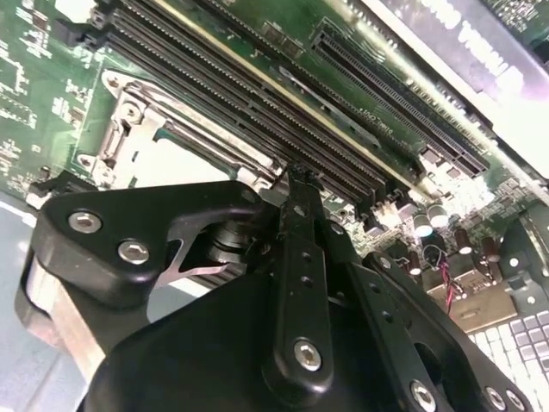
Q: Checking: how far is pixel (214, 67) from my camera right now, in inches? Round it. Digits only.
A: 5
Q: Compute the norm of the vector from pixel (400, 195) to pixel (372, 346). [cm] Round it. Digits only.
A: 9
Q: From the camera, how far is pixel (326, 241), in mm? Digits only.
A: 112
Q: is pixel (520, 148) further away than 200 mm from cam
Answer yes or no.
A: No.
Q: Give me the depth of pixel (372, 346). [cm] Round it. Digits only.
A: 7
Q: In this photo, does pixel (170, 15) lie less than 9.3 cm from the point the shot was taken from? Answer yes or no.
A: No.
